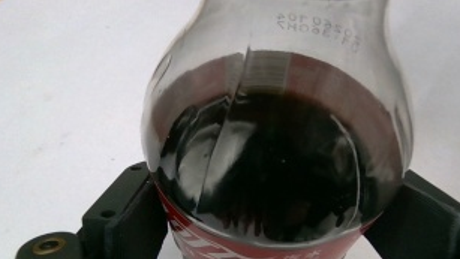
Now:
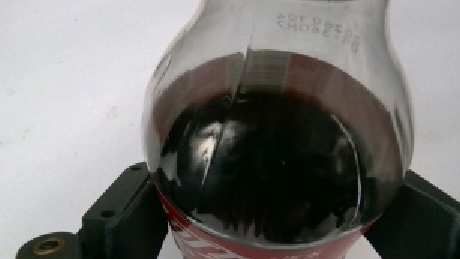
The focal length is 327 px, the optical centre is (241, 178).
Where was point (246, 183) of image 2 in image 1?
moved
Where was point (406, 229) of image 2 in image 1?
on the gripper
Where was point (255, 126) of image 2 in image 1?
moved
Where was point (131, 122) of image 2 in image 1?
hidden
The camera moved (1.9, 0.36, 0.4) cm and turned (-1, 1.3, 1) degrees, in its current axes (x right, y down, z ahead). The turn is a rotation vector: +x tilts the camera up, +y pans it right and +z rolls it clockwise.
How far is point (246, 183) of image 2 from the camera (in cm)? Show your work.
Match in image 1: it moved, so can't triangulate
Estimated depth: about 6.7 cm
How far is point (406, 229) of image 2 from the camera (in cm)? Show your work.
Match in image 1: it moves with the camera, so can't triangulate
Estimated depth: about 8.8 cm
